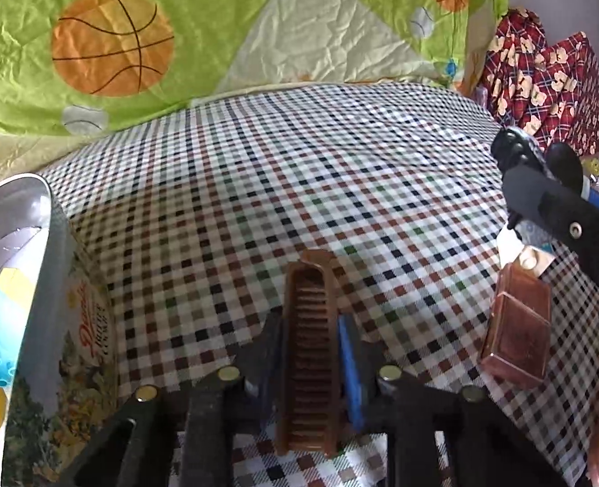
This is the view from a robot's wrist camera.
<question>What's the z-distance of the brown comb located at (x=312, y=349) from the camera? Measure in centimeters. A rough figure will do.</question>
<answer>11 centimeters</answer>
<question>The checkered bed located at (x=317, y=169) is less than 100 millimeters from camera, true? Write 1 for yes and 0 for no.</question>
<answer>0</answer>
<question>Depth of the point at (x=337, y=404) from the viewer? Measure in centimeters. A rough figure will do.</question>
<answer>10 centimeters</answer>
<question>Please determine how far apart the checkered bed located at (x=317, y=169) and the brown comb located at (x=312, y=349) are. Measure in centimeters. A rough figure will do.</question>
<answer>16 centimeters</answer>
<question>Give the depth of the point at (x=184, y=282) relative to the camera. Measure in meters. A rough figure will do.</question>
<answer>0.15 meters</answer>
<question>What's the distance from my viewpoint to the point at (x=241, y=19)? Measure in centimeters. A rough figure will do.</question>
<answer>26 centimeters</answer>
